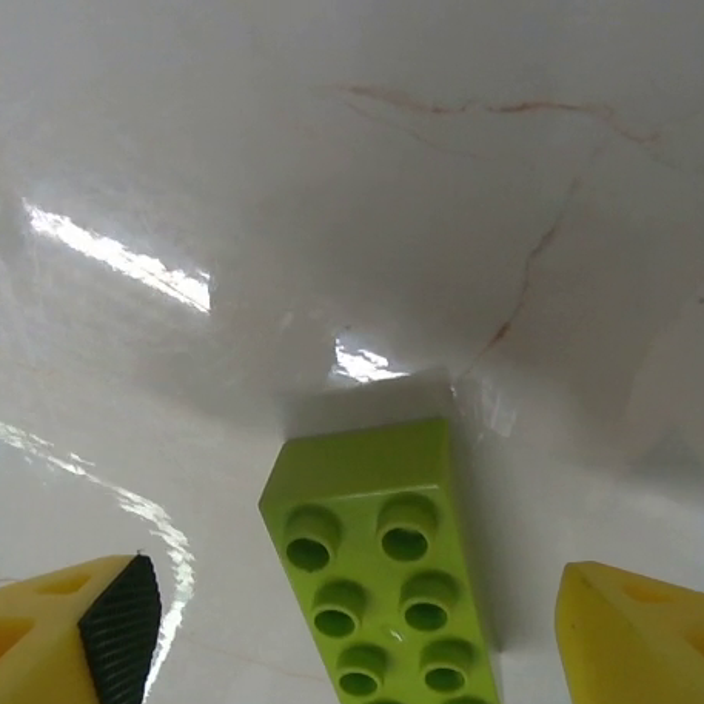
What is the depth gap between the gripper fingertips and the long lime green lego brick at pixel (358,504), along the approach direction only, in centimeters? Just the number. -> 0.8
